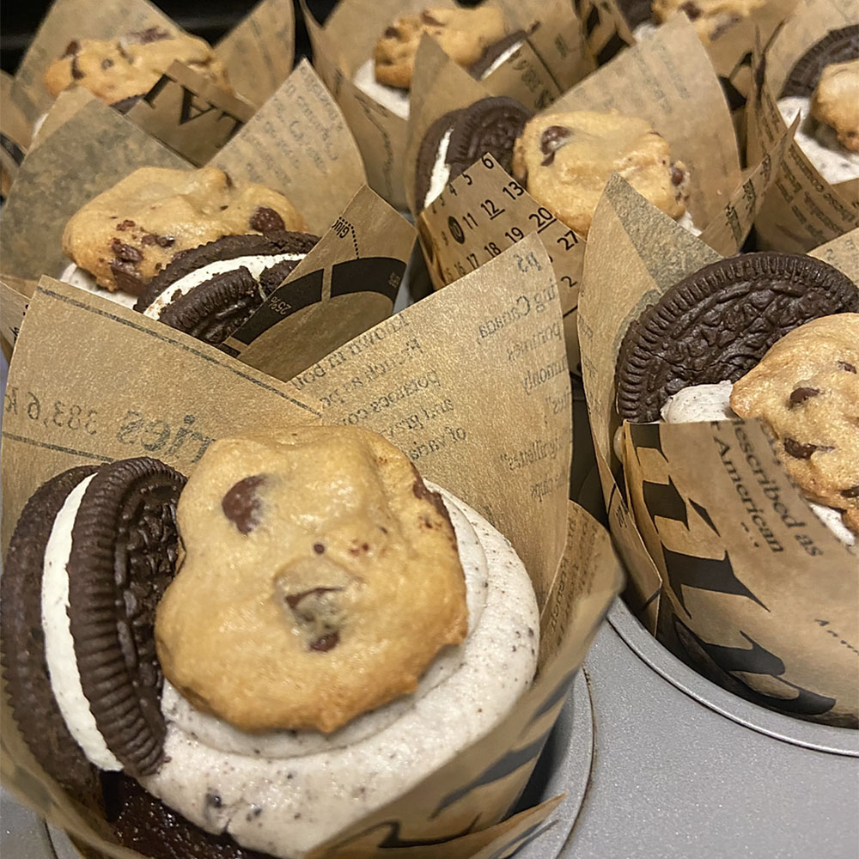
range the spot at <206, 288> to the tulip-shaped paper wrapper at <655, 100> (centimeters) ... 13.2
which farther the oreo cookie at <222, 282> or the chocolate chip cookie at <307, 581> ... oreo cookie
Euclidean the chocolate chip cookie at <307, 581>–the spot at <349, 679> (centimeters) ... 1.5
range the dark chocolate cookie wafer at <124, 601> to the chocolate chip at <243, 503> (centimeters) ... 2.3
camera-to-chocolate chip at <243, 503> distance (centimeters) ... 19.7
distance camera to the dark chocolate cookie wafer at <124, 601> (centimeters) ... 19.7
